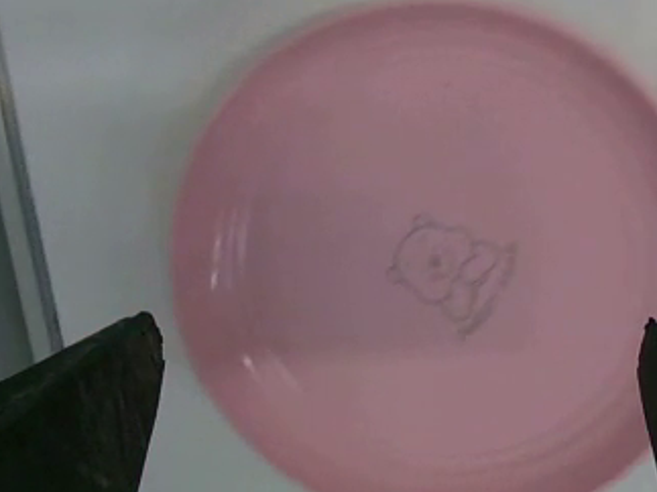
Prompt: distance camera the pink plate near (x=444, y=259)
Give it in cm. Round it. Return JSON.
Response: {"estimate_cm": 30}

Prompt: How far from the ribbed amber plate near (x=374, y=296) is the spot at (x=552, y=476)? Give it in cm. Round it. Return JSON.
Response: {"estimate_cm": null}

